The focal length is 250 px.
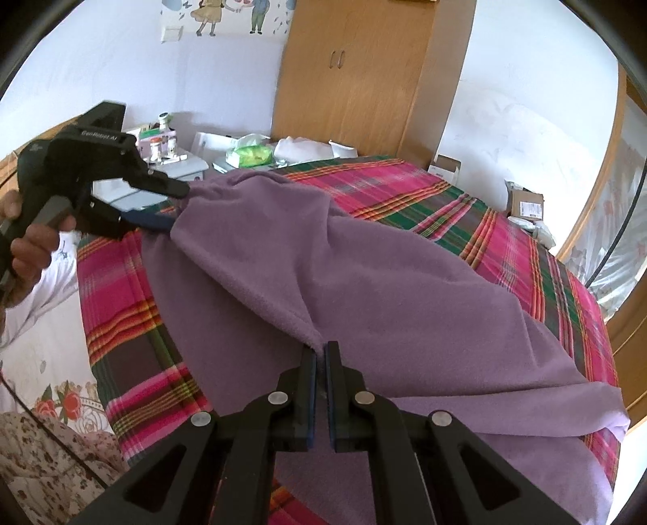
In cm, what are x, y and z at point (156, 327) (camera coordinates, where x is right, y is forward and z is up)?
(-11.9, 14.9, -3.2)

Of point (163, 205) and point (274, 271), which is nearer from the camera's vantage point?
point (274, 271)

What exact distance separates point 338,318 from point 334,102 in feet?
3.844

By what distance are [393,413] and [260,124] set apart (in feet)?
5.116

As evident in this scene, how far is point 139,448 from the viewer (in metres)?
0.089

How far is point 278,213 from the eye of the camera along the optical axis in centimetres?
20.1

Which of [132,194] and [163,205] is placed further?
[132,194]

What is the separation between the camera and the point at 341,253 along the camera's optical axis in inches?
7.13

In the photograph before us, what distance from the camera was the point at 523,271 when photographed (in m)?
0.312

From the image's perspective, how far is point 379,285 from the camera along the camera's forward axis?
158 millimetres

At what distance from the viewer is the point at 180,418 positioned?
110 millimetres

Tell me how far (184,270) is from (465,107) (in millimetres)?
1577

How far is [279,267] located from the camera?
0.548 feet

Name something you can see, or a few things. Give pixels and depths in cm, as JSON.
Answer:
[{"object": "green packet", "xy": [250, 153], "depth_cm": 69.4}, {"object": "plaid bed cover", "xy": [404, 181], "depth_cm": 46.7}, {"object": "purple fleece garment", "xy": [364, 291], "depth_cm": 15.8}, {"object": "white nightstand", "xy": [193, 165], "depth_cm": 68.2}, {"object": "wooden wardrobe", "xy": [364, 72], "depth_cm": 76.5}]

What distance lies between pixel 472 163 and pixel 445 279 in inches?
56.08

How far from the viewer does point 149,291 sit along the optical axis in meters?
0.169

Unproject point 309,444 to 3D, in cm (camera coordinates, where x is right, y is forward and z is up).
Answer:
(-0.3, 6.2, -4.7)

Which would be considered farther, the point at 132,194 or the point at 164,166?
the point at 164,166
